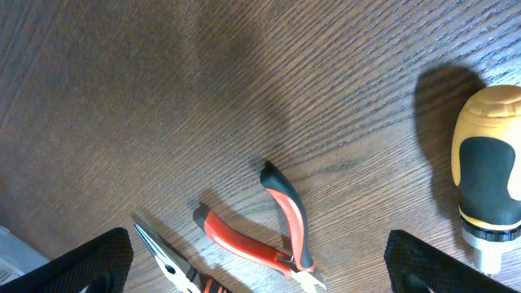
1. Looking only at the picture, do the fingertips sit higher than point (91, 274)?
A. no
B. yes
B. yes
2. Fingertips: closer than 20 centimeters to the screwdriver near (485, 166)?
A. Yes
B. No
A. Yes
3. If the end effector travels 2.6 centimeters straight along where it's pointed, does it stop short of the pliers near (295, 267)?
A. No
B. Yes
B. Yes
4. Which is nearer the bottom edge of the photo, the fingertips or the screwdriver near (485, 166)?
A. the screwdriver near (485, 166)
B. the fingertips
B. the fingertips
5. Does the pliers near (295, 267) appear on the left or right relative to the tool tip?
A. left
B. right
B. right
